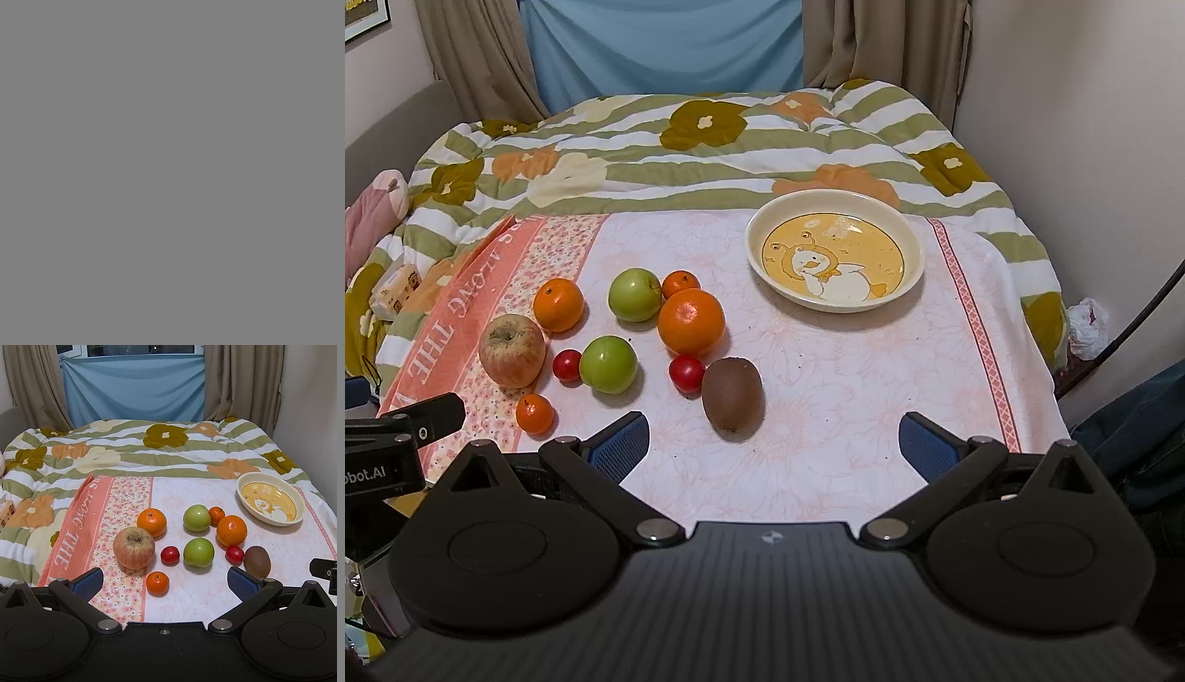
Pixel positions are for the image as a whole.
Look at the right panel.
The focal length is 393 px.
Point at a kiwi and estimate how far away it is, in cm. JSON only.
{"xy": [732, 394], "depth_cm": 30.3}
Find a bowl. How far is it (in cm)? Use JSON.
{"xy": [836, 306], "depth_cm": 35.5}
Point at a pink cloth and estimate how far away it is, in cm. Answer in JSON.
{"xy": [844, 378], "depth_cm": 34.6}
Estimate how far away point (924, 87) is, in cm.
125.1
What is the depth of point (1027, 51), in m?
0.762
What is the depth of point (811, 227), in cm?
46.8
